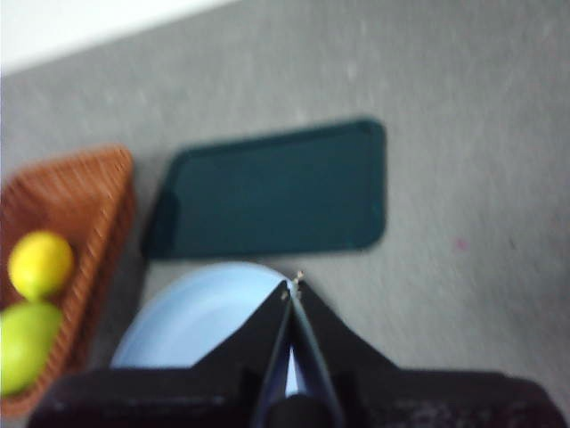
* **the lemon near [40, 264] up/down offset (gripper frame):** Down 12.0 centimeters
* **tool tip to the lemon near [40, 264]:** 37.3 centimeters
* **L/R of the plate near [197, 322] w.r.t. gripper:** Left
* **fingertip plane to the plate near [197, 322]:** 20.8 centimeters
